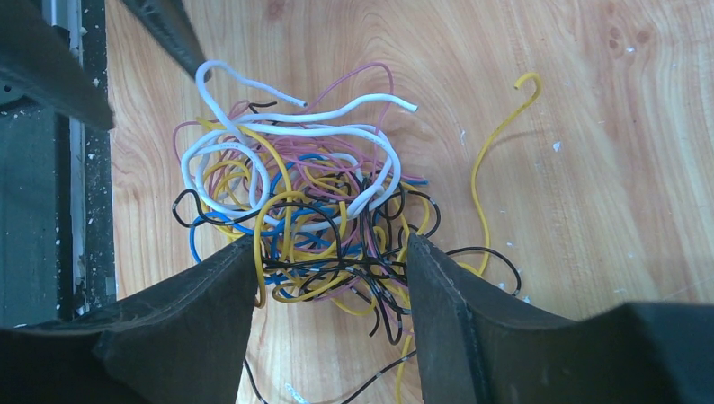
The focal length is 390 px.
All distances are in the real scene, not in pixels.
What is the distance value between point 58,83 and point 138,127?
0.312ft

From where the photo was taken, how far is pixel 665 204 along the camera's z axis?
158 mm

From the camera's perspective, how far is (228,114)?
0.683 ft

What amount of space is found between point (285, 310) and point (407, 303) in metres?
0.061

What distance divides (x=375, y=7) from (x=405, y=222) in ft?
0.367

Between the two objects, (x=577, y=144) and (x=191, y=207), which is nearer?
(x=577, y=144)

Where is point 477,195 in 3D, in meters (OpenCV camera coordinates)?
(0.054, -0.003, 0.175)

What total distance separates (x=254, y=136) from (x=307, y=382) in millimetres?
117

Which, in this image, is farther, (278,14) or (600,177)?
(278,14)

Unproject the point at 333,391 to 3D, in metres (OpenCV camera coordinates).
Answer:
(-0.011, 0.088, 0.178)

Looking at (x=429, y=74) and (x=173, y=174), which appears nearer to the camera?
(x=429, y=74)

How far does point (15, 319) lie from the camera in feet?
0.726

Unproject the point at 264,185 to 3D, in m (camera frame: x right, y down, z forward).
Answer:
(-0.035, -0.006, 0.145)

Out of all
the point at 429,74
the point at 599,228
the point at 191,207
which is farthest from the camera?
the point at 191,207

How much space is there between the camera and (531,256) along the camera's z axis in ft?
0.548

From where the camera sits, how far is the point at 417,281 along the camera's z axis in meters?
0.115

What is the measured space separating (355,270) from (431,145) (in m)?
0.074

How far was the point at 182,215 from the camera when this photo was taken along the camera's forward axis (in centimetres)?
20.8

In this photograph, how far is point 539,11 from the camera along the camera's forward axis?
0.179 meters

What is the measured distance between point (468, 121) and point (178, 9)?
0.127 metres

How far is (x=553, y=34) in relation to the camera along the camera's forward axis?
6.94 inches

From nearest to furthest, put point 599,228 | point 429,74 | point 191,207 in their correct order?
point 599,228
point 429,74
point 191,207

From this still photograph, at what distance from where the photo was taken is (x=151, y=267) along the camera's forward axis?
208 mm
